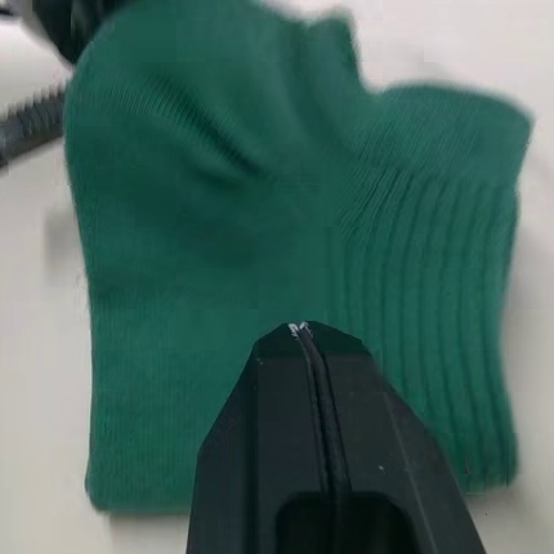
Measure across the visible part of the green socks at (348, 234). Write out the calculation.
Real size ≈ 10.2 cm
Endpoints: (84, 252), (516, 224)
Size in the image = √((516 - 84)² + (252 - 224)²) = 433 px
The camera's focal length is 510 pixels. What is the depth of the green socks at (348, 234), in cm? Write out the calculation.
Distance = focal length × real size / size in the image = 510 × 10.2 / 433 = 12.0 cm
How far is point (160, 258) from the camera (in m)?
0.122
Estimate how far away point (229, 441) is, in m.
0.065
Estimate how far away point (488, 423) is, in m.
0.091
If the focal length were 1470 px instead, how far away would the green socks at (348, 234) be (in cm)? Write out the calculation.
Distance = focal length × real size / size in the image = 1470 × 10.2 / 433 = 34.6 cm
